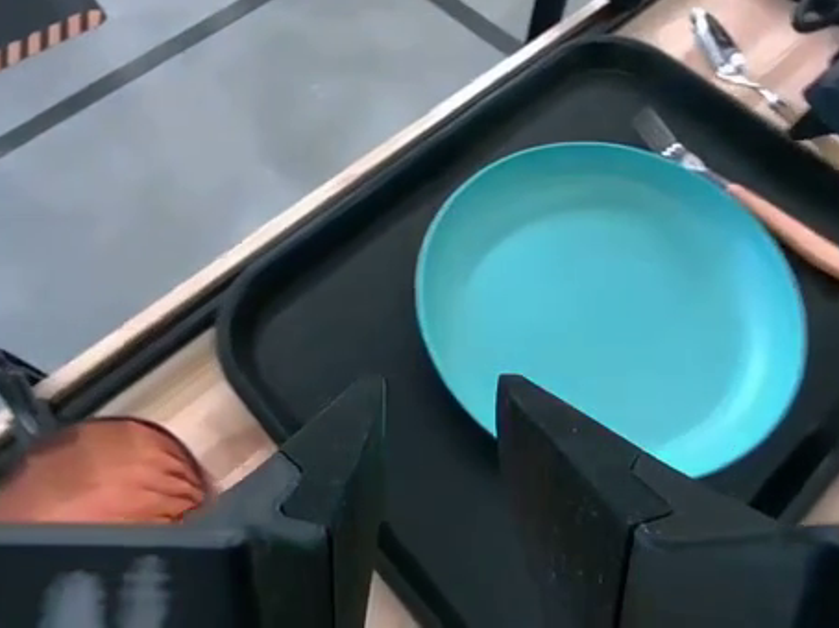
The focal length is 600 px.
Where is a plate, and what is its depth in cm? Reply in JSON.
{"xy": [605, 283], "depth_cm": 43.7}
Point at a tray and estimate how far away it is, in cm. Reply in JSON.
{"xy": [318, 329], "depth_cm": 43.2}
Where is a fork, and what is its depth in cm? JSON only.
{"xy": [836, 259], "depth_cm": 43.0}
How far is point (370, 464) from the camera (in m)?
0.078
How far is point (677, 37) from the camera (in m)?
0.557
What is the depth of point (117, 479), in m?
0.246
